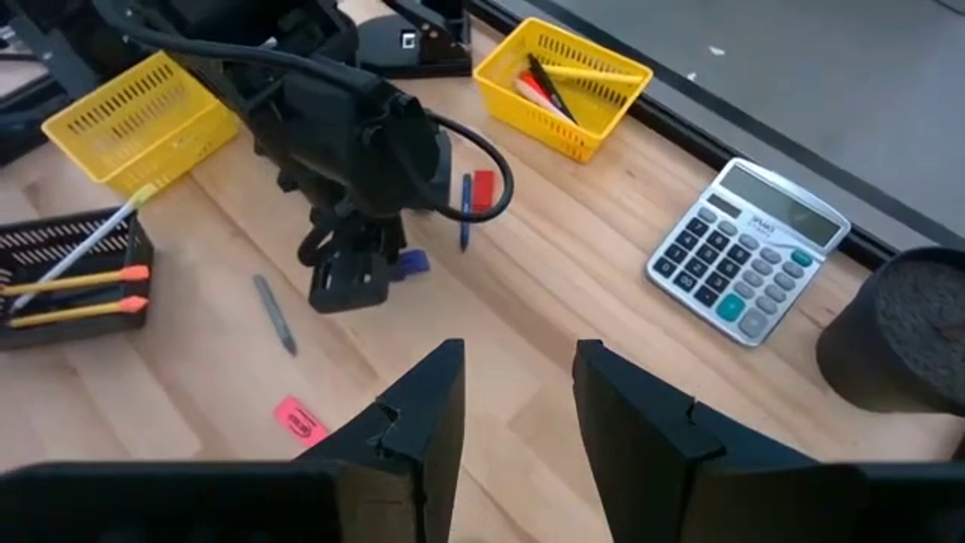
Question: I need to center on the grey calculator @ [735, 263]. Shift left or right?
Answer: right

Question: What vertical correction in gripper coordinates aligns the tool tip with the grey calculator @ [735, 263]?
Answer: Down 8.8cm

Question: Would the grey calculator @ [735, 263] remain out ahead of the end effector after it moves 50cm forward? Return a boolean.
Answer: False

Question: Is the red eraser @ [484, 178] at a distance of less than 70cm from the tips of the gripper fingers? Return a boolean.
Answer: True

